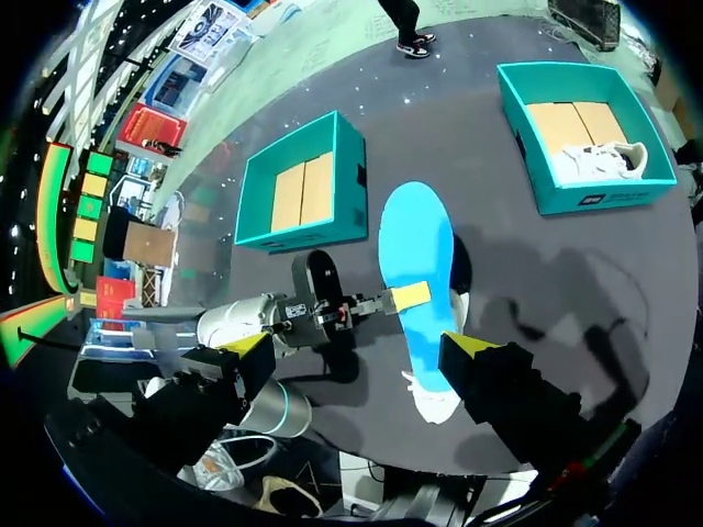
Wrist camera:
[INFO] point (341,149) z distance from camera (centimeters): 49.0
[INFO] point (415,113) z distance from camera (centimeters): 53.8
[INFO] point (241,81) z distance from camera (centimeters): 331.1
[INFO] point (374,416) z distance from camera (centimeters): 47.0
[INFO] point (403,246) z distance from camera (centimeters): 25.9
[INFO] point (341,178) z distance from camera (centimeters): 47.6
